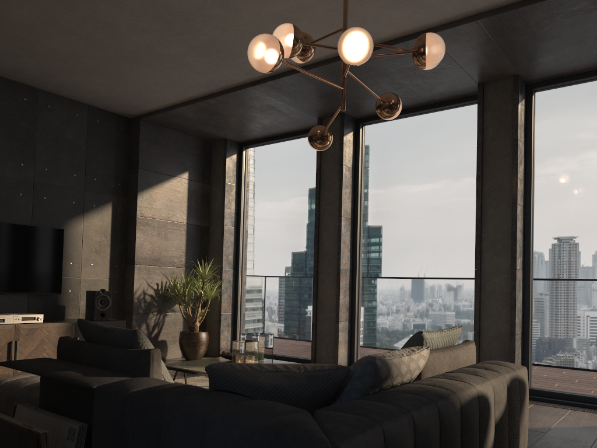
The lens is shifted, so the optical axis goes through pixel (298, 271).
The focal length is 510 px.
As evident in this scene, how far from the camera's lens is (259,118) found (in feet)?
20.4

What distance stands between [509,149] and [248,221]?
3.61 meters

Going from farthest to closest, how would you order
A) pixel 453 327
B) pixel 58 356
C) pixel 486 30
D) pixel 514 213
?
1. pixel 514 213
2. pixel 486 30
3. pixel 453 327
4. pixel 58 356

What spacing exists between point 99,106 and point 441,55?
4.52m

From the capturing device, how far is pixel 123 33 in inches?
169

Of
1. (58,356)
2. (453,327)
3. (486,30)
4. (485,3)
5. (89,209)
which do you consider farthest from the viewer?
(89,209)

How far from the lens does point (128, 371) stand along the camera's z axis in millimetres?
2217

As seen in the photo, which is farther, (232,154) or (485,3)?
(232,154)

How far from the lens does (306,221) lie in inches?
259

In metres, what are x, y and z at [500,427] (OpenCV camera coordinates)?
(0.93, 0.72, 2.37)

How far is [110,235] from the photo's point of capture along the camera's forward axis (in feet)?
20.6

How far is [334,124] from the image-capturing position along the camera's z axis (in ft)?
19.9

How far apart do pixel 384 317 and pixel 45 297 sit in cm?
376

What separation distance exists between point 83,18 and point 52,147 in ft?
6.60

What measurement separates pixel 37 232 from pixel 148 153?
171 cm

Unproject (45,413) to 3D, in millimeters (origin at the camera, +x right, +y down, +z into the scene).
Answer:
(-1161, 655, 2365)

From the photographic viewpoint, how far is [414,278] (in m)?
5.63

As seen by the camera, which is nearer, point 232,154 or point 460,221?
point 460,221

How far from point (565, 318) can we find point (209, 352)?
4.49m

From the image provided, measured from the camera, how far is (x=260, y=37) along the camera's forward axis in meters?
2.60

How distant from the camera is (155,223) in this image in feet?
21.5

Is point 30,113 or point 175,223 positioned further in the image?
point 175,223

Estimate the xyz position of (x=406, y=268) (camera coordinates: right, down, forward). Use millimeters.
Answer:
(1192, -35, 5705)
